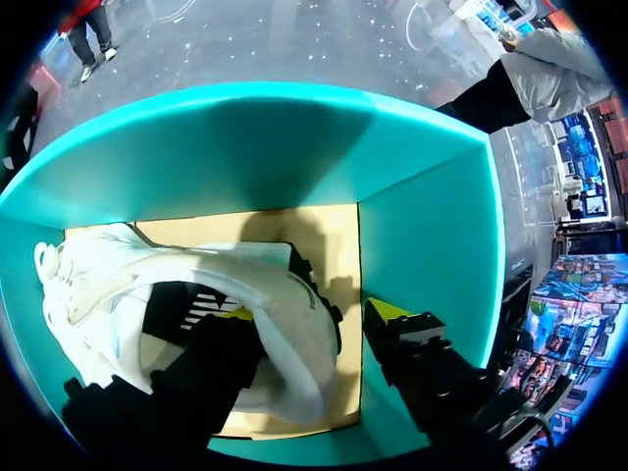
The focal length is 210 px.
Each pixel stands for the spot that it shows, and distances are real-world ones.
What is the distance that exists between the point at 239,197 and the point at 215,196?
0.62 inches

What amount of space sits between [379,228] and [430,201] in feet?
0.19

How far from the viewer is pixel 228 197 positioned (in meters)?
0.11

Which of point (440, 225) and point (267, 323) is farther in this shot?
point (440, 225)

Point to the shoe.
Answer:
[196,294]

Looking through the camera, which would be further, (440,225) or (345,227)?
(345,227)

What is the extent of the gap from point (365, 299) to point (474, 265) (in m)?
0.12

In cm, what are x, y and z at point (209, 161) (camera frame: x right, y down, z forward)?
(-3.8, -2.3, 6.5)

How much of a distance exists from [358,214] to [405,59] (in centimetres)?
28.3

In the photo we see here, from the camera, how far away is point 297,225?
171 mm

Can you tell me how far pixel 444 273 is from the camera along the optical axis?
0.09 meters

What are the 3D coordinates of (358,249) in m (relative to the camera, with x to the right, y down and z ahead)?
(0.039, 0.021, 0.185)

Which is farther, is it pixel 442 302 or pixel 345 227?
pixel 345 227

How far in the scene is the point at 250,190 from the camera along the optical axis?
0.354ft

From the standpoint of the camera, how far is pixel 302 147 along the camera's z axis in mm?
66

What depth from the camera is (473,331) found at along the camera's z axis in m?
0.07

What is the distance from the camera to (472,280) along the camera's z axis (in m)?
0.07

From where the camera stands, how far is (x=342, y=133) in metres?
0.06
